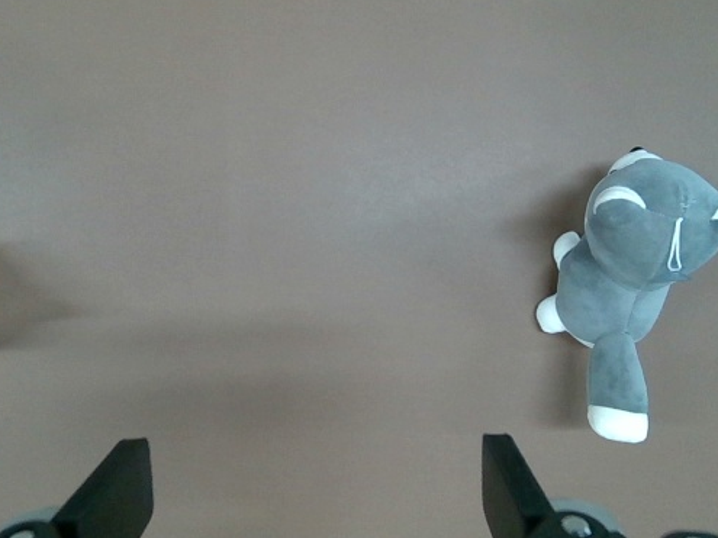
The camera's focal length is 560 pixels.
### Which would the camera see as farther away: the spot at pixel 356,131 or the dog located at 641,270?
the spot at pixel 356,131

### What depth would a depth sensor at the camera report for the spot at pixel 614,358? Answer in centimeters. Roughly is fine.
approx. 53 cm

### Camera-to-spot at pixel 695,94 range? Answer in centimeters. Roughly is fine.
approx. 62 cm

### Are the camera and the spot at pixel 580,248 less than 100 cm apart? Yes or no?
yes

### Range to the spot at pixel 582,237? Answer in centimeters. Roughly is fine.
approx. 58 cm

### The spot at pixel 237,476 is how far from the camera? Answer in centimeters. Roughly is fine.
approx. 63 cm

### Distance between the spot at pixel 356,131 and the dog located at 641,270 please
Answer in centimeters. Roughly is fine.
approx. 32 cm

